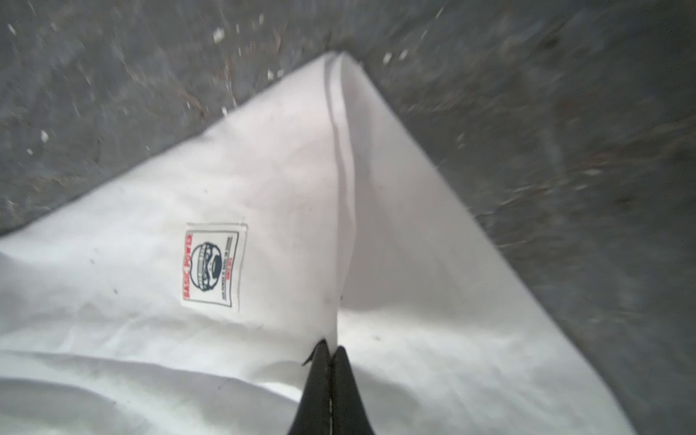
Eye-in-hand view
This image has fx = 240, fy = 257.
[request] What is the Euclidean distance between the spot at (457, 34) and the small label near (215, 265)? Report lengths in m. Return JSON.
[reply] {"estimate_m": 0.153}
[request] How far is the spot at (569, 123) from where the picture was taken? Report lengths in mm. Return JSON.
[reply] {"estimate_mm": 102}
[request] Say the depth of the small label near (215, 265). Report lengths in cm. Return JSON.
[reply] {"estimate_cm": 12.4}
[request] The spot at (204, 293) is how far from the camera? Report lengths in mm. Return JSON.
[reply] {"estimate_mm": 125}
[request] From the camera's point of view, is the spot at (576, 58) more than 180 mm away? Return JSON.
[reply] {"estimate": false}
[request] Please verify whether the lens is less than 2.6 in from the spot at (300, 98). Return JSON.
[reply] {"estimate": false}
